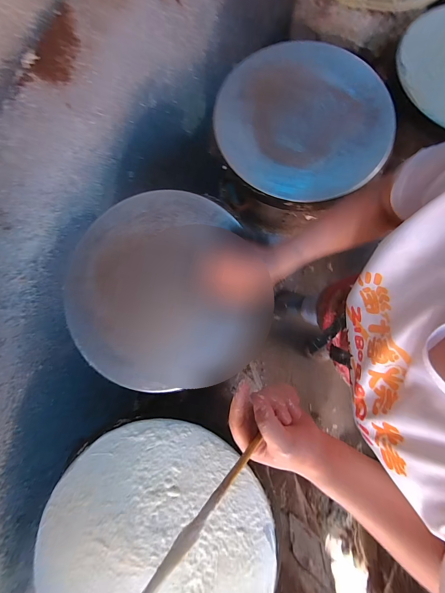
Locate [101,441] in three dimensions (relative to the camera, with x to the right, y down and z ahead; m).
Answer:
(-0.195, 0.230, 0.513)

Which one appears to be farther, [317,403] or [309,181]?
[317,403]

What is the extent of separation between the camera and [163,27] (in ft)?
1.976

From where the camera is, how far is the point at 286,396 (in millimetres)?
317

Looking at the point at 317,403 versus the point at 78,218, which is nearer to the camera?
the point at 78,218

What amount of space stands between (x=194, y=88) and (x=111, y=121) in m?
0.358

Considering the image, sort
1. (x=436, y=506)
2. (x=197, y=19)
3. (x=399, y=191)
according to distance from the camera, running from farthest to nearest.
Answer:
(x=197, y=19) → (x=399, y=191) → (x=436, y=506)

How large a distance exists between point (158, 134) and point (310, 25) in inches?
21.58

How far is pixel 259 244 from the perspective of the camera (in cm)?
42.6

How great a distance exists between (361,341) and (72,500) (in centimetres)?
53.1

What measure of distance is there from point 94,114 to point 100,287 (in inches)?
16.22

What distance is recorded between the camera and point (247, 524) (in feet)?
1.571

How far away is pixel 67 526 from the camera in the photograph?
516 millimetres

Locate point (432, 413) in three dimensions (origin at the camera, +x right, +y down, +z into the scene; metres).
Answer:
(0.169, 0.089, 0.207)

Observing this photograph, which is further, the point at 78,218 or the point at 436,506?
the point at 78,218

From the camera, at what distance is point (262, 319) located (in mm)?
477

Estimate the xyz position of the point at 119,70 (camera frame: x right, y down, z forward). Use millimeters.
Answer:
(-242, -548, 571)

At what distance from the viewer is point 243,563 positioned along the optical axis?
48.0 cm

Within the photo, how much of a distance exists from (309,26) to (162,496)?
1.153m

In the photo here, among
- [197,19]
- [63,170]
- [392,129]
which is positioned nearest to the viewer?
[392,129]

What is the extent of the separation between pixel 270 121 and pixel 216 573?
0.792m

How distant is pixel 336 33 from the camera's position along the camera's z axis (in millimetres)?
550

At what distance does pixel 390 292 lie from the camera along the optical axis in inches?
10.22
